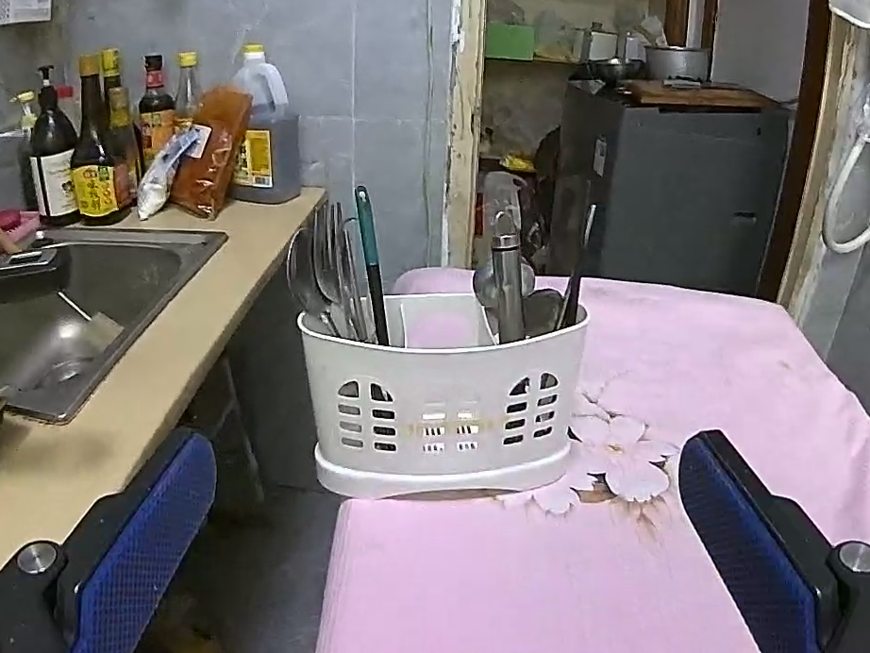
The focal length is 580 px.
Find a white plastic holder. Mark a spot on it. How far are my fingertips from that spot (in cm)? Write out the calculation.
Where the fingertips would meet: at (447, 422), depth ≈ 13.1 cm
White plastic holder: at (407, 421), depth ≈ 35.6 cm
Forward = object depth - fingertip depth = 35.6 - 13.1 = 22.5 cm
Right of the fingertips ≈ -2.6 cm
Down from the fingertips ≈ 5.9 cm
Distance = sqrt(forward^2 + right^2 + down^2) = sqrt(22.5^2 + (-2.6)^2 + 5.9^2) = 23.4 cm
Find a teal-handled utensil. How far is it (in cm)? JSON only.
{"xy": [370, 250], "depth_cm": 36.0}
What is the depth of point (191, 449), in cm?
9.8
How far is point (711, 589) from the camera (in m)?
0.307
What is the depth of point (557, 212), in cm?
182.1
